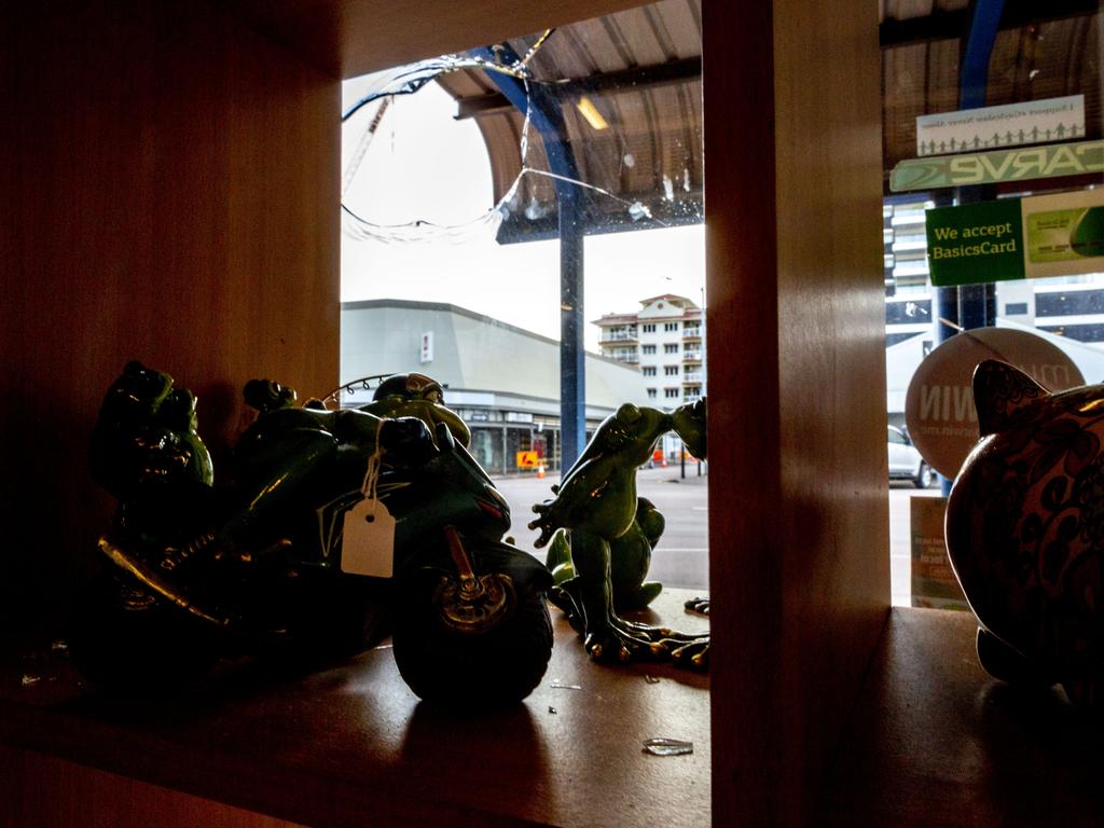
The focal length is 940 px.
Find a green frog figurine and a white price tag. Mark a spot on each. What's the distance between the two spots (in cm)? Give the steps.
Green frog figurine: pixel (615, 536), depth: about 60.4 cm
White price tag: pixel (368, 540), depth: about 52.2 cm
Difference in the image plane: about 14.3 cm
Depth difference = 60.4 - 52.2 = 8.2 cm
Distance = sqrt(difference in the image plane^2 + depth difference^2) = sqrt(14.3^2 + 8.2^2) = 16.5 cm
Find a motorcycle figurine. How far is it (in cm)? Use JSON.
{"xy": [308, 544], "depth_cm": 53.0}
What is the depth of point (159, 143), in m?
0.63
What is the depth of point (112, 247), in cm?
60.5
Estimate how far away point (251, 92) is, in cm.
67.8
